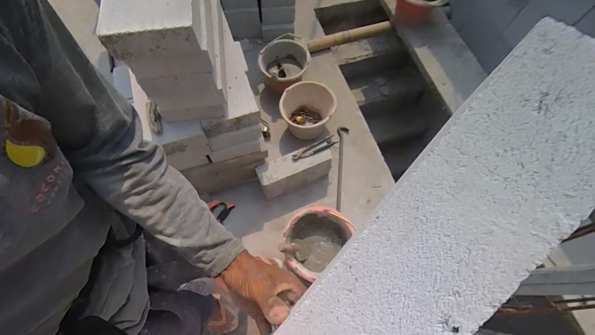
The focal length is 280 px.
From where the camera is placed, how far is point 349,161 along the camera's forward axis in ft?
5.114

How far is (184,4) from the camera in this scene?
2.081 feet

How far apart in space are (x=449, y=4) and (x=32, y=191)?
7.946ft

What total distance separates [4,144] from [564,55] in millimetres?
333

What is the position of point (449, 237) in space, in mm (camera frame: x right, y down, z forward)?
(81, 38, 150)

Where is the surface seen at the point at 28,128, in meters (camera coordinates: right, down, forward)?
(-0.190, -0.027, 0.198)

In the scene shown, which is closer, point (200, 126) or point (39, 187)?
point (39, 187)

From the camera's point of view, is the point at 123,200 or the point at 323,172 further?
the point at 323,172

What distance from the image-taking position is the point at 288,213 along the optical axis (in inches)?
53.02

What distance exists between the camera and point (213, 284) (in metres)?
1.180

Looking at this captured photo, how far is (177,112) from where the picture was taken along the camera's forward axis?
923 millimetres

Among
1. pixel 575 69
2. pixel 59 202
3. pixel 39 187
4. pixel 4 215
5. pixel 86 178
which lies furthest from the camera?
pixel 86 178

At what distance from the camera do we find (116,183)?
0.349 metres

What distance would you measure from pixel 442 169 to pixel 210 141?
974mm

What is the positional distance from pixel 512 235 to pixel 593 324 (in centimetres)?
165.6

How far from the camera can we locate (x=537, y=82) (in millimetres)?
144

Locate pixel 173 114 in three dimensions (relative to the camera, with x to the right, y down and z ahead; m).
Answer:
(-0.409, -0.176, 0.927)

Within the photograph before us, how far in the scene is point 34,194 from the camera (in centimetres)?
21.4

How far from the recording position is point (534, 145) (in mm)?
142

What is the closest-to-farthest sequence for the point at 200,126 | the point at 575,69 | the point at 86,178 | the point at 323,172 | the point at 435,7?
1. the point at 575,69
2. the point at 86,178
3. the point at 200,126
4. the point at 323,172
5. the point at 435,7

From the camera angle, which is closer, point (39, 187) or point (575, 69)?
point (575, 69)

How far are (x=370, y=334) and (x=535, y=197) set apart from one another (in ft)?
0.369

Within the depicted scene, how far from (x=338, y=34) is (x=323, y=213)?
1.272 metres
